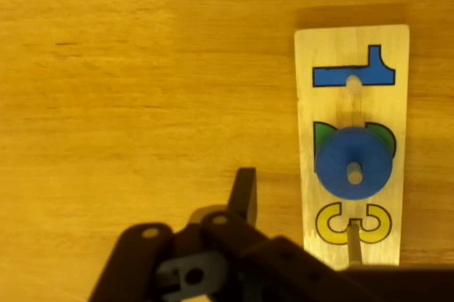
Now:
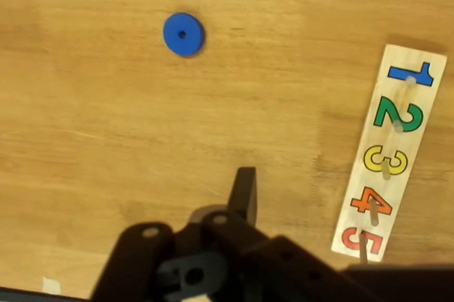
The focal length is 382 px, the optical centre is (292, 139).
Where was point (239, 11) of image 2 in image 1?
[63, 12]
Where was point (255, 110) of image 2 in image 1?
[122, 175]
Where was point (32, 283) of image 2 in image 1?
out of view
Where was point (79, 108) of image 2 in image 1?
out of view
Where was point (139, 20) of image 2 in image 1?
out of view
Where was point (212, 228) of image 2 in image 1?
on the gripper
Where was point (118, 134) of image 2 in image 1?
out of view
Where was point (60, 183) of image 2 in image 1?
out of view
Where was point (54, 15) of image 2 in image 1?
out of view
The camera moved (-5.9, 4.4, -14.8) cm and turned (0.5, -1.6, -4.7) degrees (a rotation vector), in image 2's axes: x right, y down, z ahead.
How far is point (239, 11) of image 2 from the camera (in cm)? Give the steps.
Match in image 1: (63, 12)
Lens distortion: small
Corrected for the turn = (63, 12) rotated by (-0.5, 1.6, 4.7) degrees = (89, 0)
Disparity in x = 89 - 239 = -150 px
Pixels from centre = 89 - 292 = -203 px
Depth = (focal length × move right - pixels from centre × move ahead) / disparity = (382 × (-5.9) - (-203) × (-14.8)) / (-150) = (-2253.8 - 3004.4) / (-150) = -5258.2 / (-150) = 35.1 cm
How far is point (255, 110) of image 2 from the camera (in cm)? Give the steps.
Match in image 1: (122, 175)
Lens distortion: small
Corrected for the turn = (122, 175) rotated by (-0.5, 1.6, 4.7) degrees = (132, 164)
Disparity in x = 132 - 255 = -123 px
Pixels from centre = 132 - 292 = -160 px
Depth = (focal length × move right - pixels from centre × move ahead) / disparity = (382 × (-5.9) - (-160) × (-14.8)) / (-123) = (-2253.8 - 2368) / (-123) = -4621.8 / (-123) = 37.6 cm
